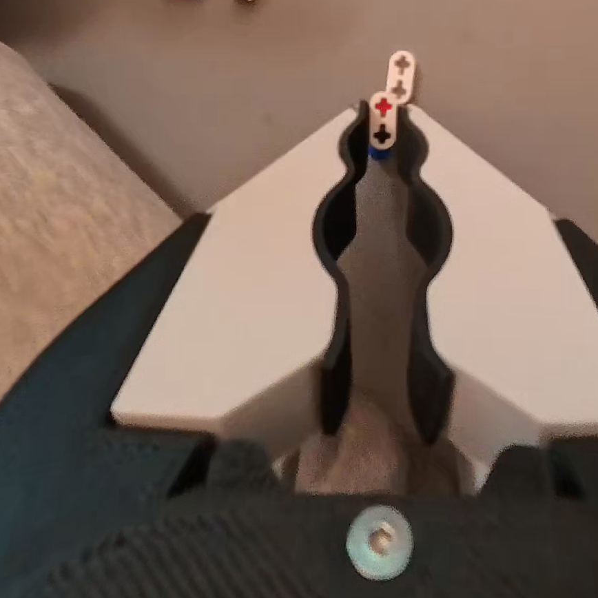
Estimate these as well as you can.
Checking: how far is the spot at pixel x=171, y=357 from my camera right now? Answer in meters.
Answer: 0.078 m.
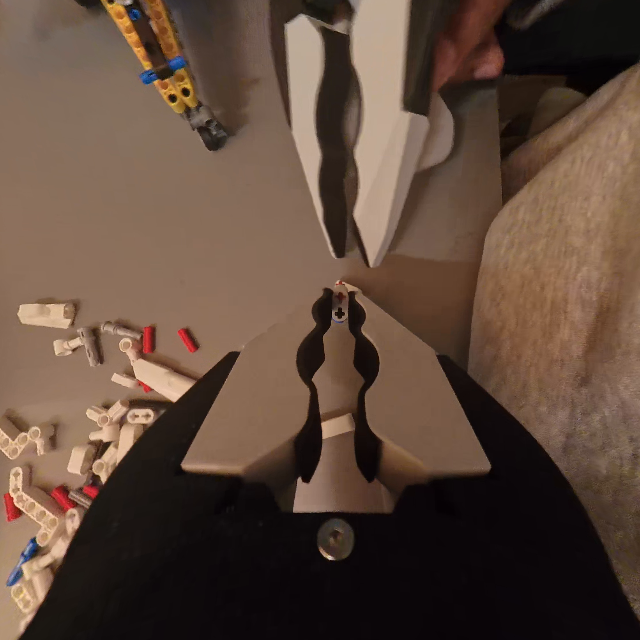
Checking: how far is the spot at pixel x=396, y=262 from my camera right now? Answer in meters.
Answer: 0.177 m.
